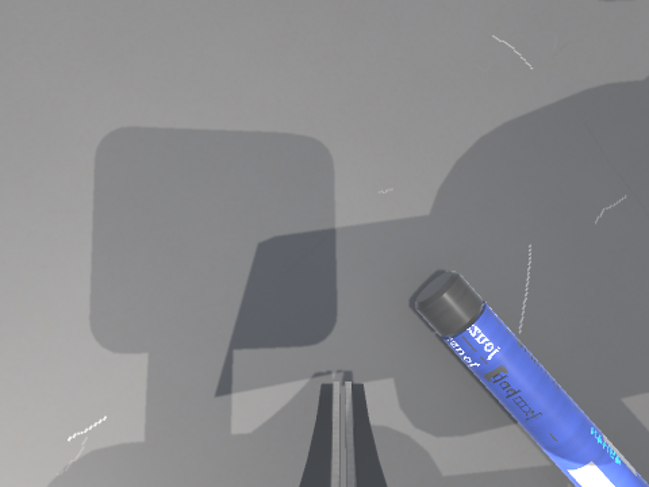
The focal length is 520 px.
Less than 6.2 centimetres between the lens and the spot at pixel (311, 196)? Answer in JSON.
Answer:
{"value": false}
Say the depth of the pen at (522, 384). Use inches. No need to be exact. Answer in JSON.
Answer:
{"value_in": 4}
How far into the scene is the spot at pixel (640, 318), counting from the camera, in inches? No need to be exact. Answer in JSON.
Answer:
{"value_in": 5}
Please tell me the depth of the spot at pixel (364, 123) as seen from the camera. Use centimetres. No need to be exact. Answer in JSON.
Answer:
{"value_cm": 11}
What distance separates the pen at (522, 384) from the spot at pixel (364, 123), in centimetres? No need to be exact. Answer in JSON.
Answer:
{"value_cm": 6}
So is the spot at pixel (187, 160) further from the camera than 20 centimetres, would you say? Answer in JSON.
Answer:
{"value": false}
